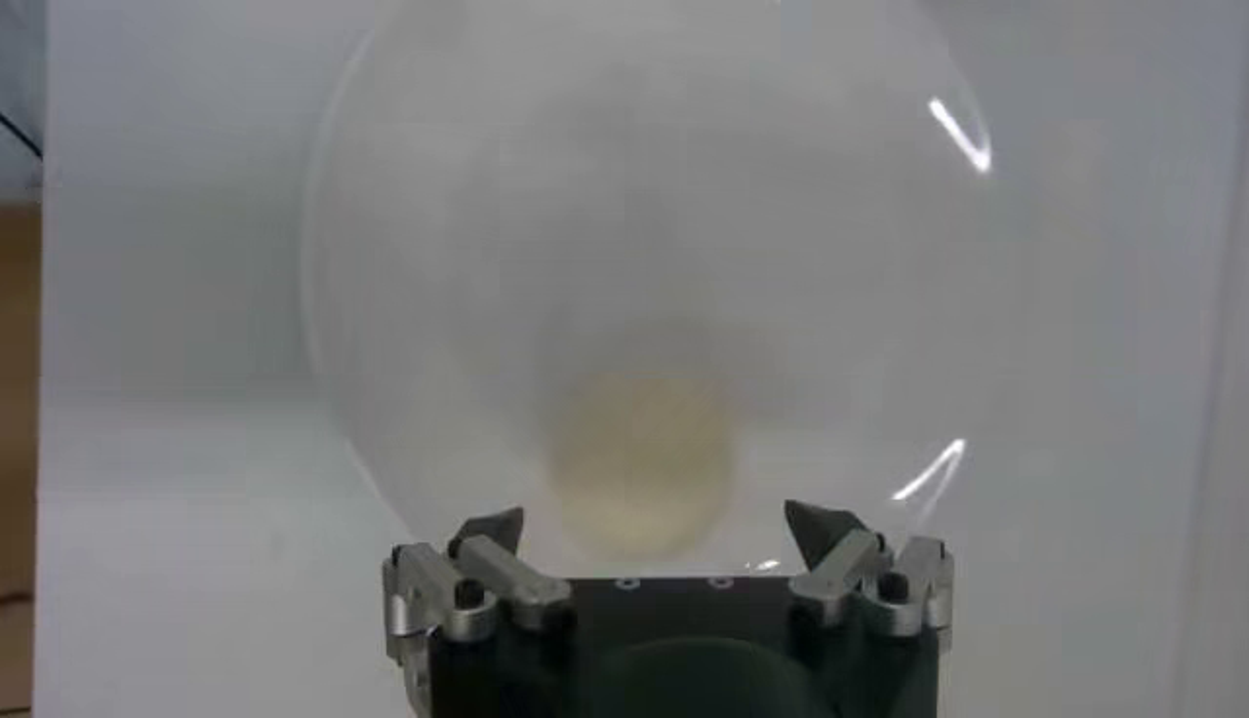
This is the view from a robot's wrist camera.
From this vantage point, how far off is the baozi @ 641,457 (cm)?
29.5 centimeters

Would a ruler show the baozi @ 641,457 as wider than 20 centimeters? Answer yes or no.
no

